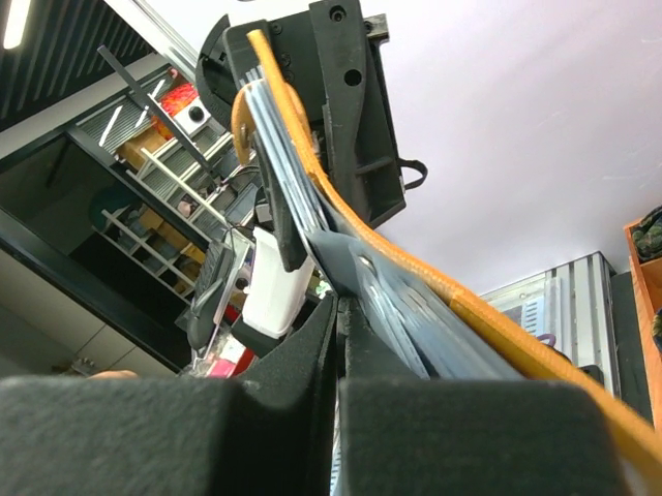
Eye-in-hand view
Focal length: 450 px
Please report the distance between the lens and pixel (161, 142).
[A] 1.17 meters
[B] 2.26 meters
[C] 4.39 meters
C
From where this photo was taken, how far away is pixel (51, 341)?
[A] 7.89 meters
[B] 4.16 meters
B
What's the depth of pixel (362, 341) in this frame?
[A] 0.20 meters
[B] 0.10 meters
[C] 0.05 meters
B
